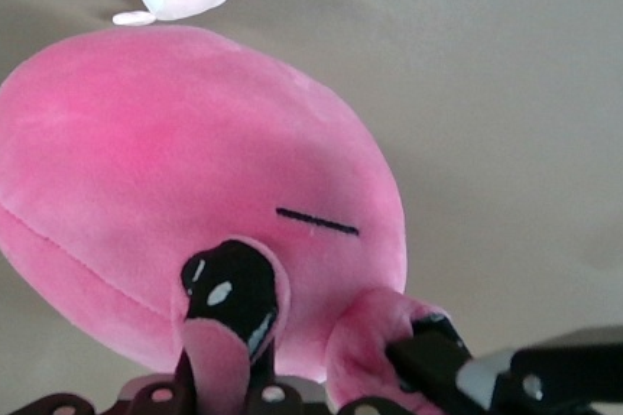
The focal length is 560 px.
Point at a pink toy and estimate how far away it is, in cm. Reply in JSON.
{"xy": [185, 193], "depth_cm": 16.5}
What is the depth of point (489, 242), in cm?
65.6
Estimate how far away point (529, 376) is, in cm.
20.2
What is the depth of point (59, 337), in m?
0.571
